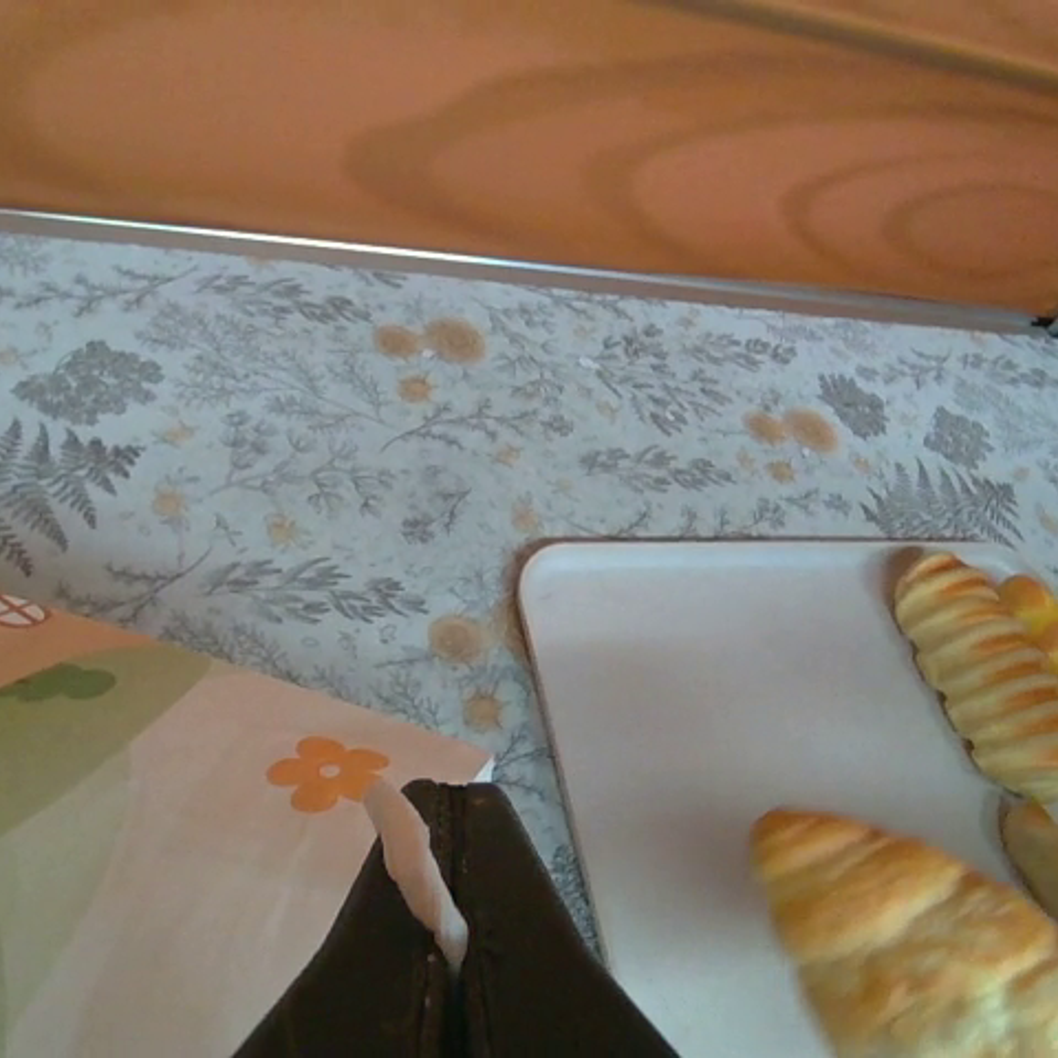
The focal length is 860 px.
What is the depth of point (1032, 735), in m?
0.449
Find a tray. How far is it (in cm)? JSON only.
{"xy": [719, 684], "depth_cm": 45.8}
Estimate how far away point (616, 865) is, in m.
0.387
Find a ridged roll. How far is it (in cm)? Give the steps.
Location: (979, 673)
Opposite edges: (942, 703), (1038, 648)
Span in the image = √((1038 − 942)² + (703 − 648)²) = 111 px
Physical span ≈ 6.1 cm
Depth = focal length × physical span / span in the image = 860 × 6.1 / 111 = 47.3 cm
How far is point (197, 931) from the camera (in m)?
0.232
